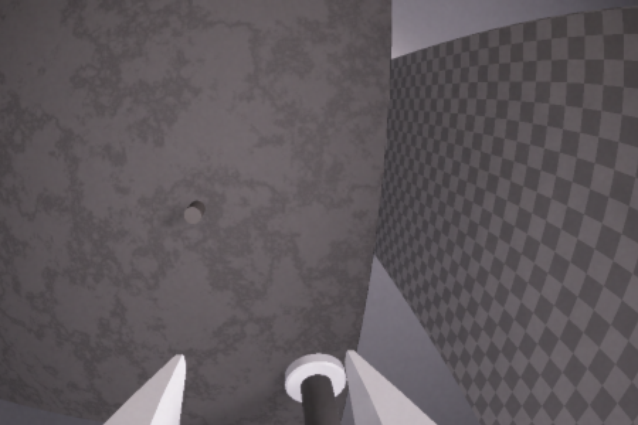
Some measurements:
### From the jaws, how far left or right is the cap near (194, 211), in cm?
7.2 left

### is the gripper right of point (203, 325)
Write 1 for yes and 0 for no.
1

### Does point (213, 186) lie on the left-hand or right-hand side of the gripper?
left

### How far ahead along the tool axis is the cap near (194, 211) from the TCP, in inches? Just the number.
9.5

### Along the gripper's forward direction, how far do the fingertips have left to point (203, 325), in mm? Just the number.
264

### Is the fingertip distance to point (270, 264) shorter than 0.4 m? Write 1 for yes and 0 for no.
1

